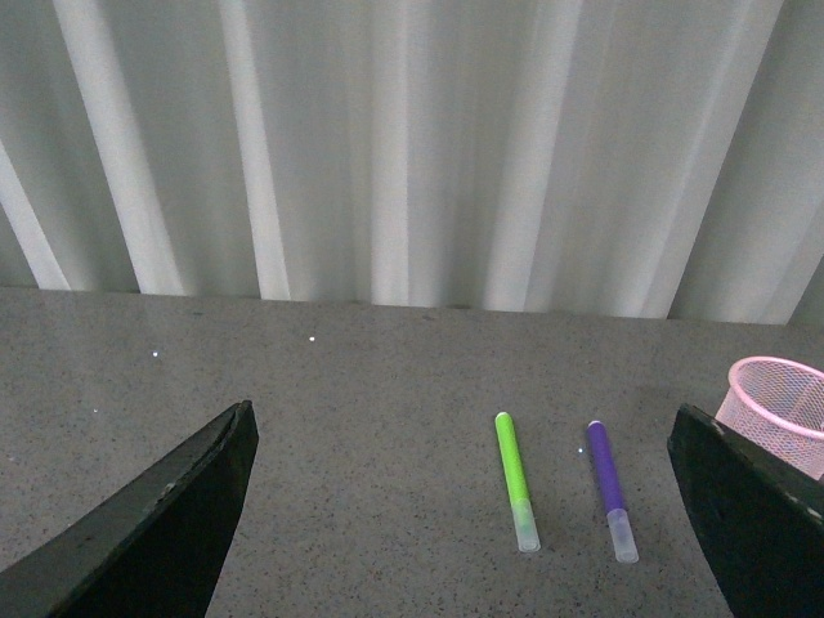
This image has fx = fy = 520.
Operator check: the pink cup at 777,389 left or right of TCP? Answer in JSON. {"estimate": "right"}
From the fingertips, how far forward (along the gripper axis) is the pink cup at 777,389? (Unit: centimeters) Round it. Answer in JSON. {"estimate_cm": 26}
